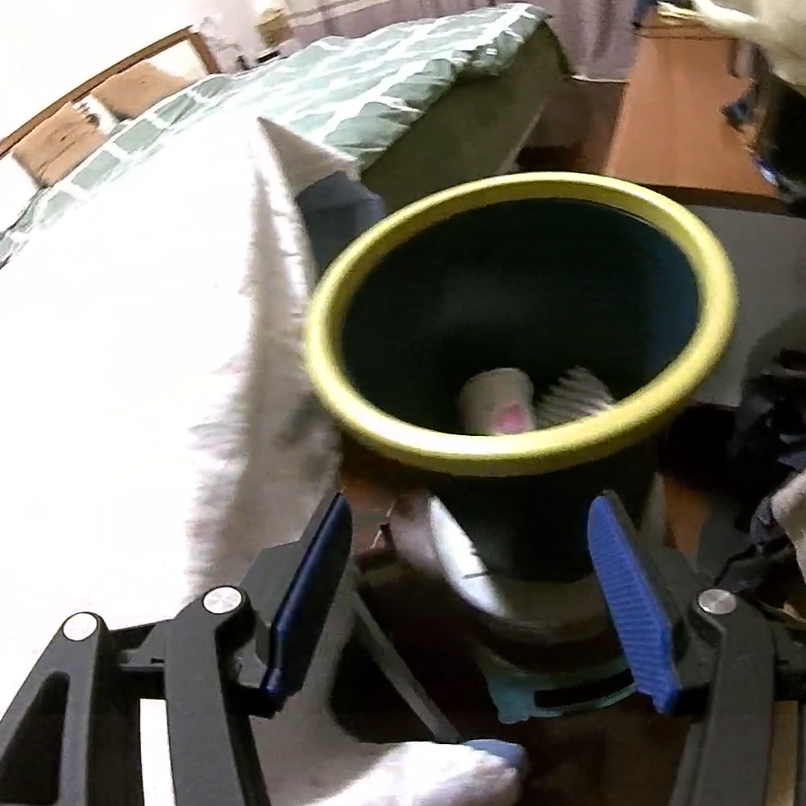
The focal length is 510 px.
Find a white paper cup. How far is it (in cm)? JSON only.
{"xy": [498, 397], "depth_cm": 40.5}
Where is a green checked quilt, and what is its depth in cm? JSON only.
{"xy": [351, 96], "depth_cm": 105.6}
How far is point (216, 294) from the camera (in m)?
0.245
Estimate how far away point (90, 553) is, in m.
0.143
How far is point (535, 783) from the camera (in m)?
0.592
